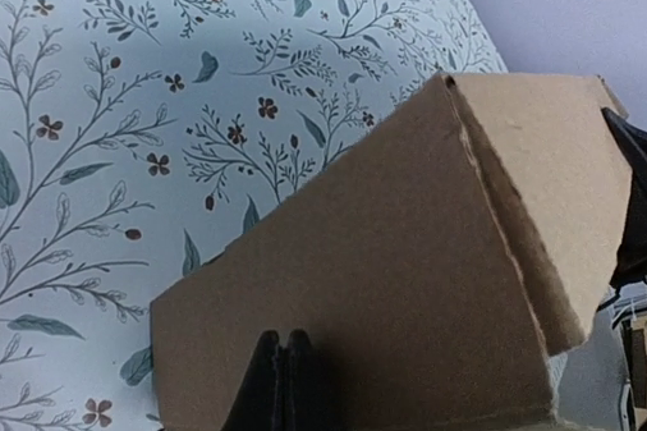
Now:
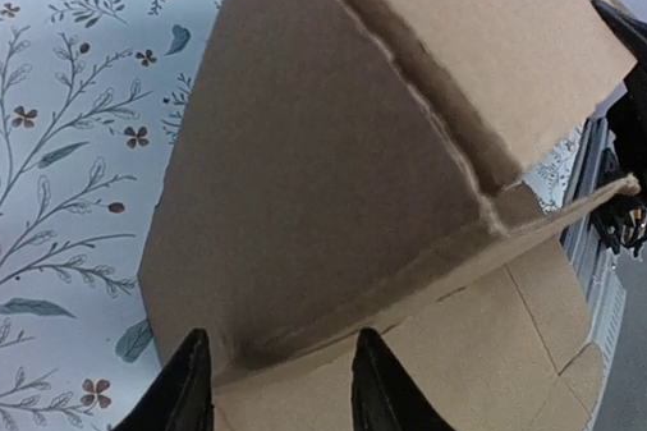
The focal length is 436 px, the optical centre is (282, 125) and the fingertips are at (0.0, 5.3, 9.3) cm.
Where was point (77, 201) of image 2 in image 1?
[95, 223]
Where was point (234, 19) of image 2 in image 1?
[372, 166]
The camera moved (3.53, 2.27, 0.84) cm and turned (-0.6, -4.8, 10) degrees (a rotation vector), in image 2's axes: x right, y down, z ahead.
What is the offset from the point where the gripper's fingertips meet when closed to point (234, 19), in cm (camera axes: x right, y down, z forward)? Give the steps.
Same point in image 1: (372, 166)
Lens distortion: small
Corrected for the turn = (372, 166) rotated by (0.6, 4.8, -10) degrees = (416, 142)
Shift in x = 416 - 234 = 182 px
Pixels from centre = 416 - 282 = 134 px
Depth = (focal length * move right - pixels from centre * move ahead) / shift = (436 * 3.53 - 134 * 0.84) / 182 = (1539.08 - 112.56) / 182 = 1426.52 / 182 = 7.8 cm
Right of the camera = (x - centre x) * depth / focal length = (234 - 282) * 7.8 / 436 = -0.9 cm
Down from the camera = (y - centre y) * depth / focal length = (19 - 125) * 7.8 / 436 = -1.9 cm
Offset = (right, down, depth) - fingertips = (-0.9, -1.9, 7.8) - (0.0, 5.3, 9.3) = (-0.9, -7.2, -1.5) cm
Would the fingertips close on that exact spot? no
